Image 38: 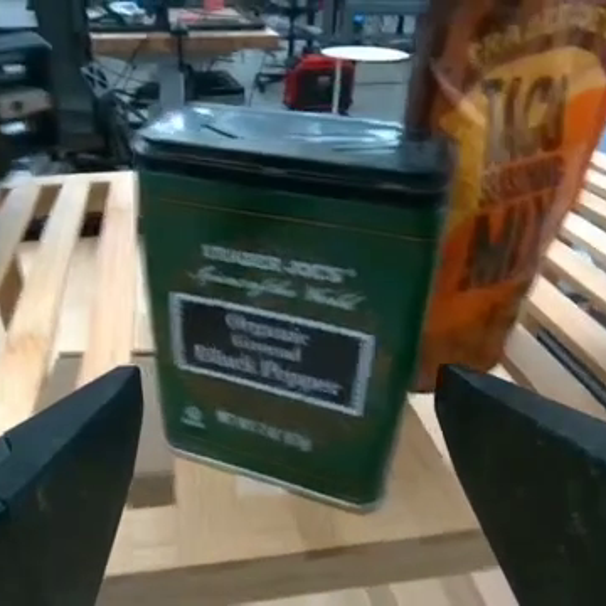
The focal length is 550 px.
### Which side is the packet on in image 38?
right

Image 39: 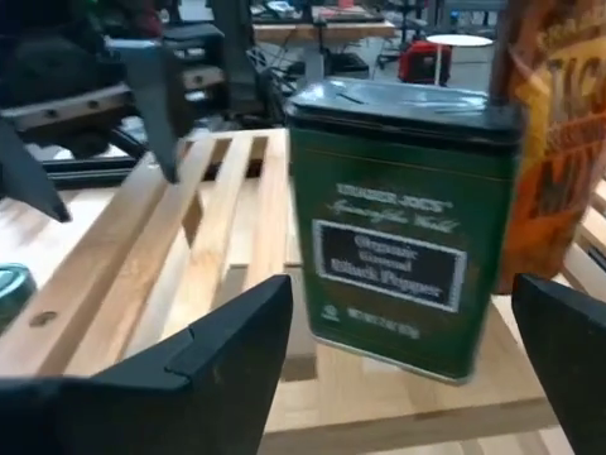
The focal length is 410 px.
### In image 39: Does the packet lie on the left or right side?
right

